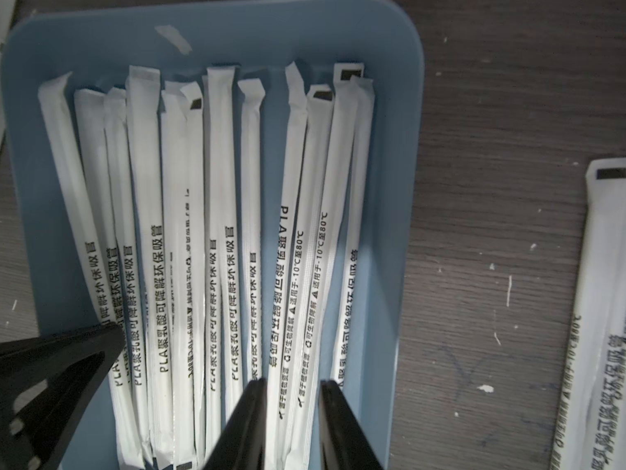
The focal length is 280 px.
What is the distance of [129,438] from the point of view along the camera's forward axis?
180 mm

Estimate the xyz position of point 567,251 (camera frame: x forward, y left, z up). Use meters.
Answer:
(0.148, -0.130, -0.008)

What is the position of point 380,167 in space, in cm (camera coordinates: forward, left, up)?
(14.3, -3.4, 3.2)

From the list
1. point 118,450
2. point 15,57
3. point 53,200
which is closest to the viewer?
point 15,57

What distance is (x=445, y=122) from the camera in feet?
0.468

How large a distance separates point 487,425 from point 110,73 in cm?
28.2

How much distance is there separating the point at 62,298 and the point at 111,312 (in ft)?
0.086

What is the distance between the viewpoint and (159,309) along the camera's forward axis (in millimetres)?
165

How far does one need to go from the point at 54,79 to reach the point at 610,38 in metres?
0.264

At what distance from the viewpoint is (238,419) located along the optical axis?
72mm

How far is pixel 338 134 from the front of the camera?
139 millimetres

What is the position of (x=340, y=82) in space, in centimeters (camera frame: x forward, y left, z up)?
(13.5, -1.3, 7.0)

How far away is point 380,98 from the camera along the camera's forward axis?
5.36 inches

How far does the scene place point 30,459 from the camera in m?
0.109

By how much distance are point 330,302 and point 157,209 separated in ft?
0.365

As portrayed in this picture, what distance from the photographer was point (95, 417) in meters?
0.170

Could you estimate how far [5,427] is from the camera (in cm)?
10.0

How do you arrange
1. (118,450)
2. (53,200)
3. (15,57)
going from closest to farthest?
1. (15,57)
2. (53,200)
3. (118,450)

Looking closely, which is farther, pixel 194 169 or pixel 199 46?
pixel 194 169

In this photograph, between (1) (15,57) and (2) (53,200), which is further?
(2) (53,200)

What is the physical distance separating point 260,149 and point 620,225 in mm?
179

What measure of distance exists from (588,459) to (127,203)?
0.967ft

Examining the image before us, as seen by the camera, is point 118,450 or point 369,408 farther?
point 118,450
